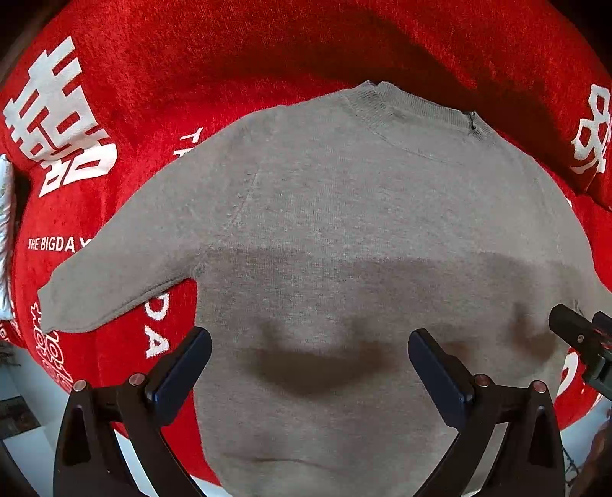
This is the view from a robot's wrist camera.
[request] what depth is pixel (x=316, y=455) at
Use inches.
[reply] approximately 6.3 in
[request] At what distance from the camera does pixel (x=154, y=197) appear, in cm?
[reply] approximately 20.9 cm
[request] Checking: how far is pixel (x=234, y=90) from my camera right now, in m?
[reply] approximately 0.198 m
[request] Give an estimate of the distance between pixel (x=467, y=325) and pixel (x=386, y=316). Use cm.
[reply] approximately 7.9 cm
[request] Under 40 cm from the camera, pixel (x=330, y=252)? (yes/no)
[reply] yes
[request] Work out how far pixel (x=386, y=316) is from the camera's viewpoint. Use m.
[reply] approximately 0.172 m
